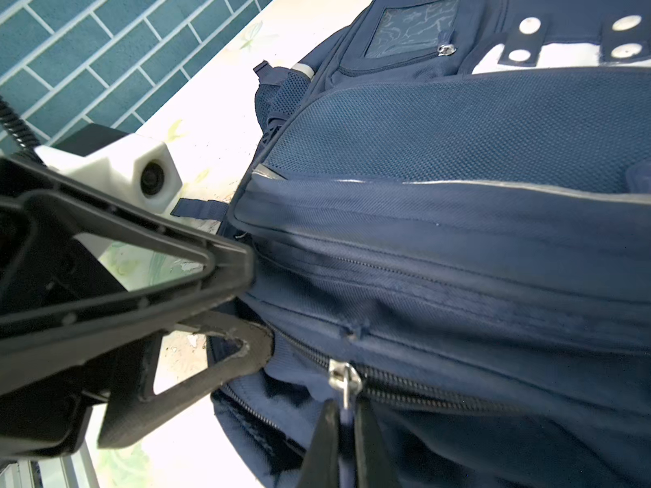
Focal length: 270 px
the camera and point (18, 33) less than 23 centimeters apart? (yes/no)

No

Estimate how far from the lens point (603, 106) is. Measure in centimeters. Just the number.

12.3

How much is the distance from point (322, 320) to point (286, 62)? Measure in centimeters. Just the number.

44.8

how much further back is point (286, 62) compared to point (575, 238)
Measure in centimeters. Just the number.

35.4

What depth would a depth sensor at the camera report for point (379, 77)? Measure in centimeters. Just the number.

23.6

